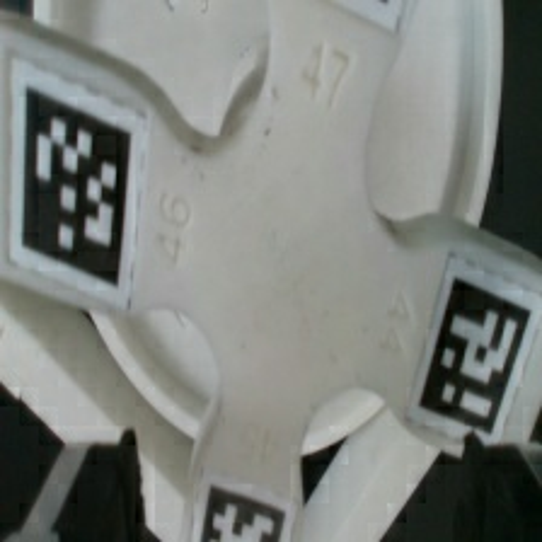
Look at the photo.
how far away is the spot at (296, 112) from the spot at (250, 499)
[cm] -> 5.5 centimeters.
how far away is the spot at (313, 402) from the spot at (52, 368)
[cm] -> 14.5 centimeters.
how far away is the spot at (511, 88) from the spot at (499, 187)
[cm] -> 2.9 centimeters.
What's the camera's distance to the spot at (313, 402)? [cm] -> 9.1 centimeters.
